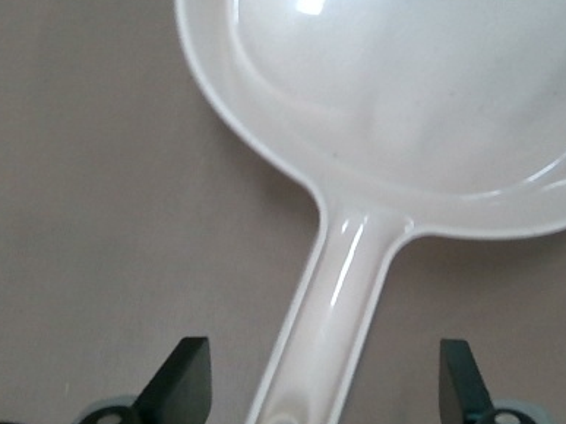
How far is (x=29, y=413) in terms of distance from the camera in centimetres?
29.7

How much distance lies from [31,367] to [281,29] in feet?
0.663

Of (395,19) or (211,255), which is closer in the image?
(395,19)

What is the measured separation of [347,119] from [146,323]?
13.9 centimetres

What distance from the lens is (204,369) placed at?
0.160m

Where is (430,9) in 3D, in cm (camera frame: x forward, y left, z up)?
(25.9, -7.0, 9.7)

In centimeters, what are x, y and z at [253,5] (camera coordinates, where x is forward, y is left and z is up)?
(26.3, 1.4, 9.7)

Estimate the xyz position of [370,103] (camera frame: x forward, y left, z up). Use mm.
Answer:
(262, -41, 51)

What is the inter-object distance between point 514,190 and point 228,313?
15.0 cm

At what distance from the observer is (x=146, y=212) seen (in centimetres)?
28.6

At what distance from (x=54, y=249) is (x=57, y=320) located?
0.035 metres

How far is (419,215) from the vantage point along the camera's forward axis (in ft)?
0.766

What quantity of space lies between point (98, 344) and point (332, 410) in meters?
0.133

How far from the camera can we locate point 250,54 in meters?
0.264

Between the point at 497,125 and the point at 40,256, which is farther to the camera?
the point at 40,256

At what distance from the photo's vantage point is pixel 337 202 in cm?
22.3

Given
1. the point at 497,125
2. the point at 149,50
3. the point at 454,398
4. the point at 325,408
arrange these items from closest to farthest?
the point at 454,398, the point at 325,408, the point at 497,125, the point at 149,50

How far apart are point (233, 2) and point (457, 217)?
0.467ft

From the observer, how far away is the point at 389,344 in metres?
0.280

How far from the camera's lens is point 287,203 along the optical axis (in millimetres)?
279

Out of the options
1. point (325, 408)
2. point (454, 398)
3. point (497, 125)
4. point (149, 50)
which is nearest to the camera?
point (454, 398)

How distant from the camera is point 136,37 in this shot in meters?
0.280
